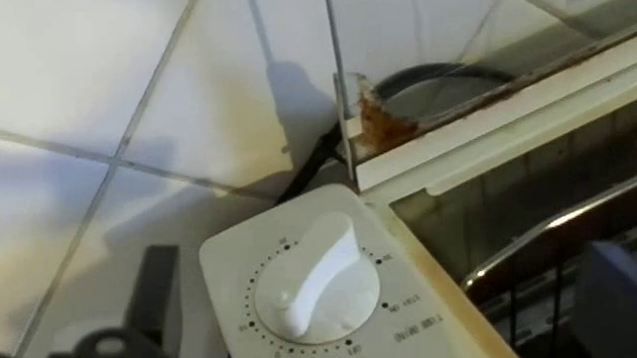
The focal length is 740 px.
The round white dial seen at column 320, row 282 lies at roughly 23.0 cm from the camera.
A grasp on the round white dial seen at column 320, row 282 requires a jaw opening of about 3.7 cm.
